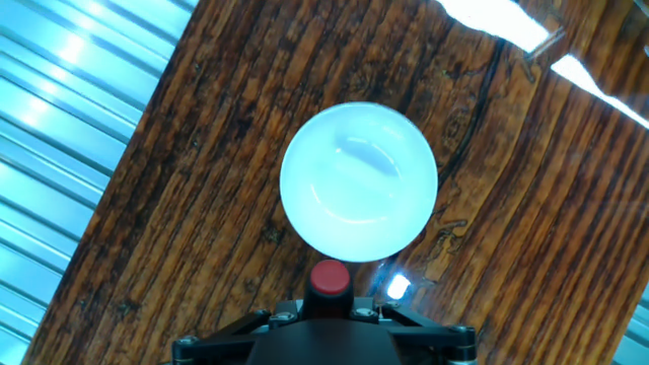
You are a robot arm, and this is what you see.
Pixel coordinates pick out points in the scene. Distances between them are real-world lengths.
Point <174, 107> lies at a distance from point <592, 311> of about 0.54 m.
Along the camera's viewing axis, point <99, 327> is 0.51 m out.
Point <38, 238> sits 0.50 m from the camera.
The distance between the lens and point <152, 264> is 0.51 m.
The camera is separated from point <174, 107> by 0.51 m.
From where the picture was taken, point <592, 311> is about 0.54 m away.
Straight-line distance, point <409, 153> to point <99, 327>: 0.39 m.
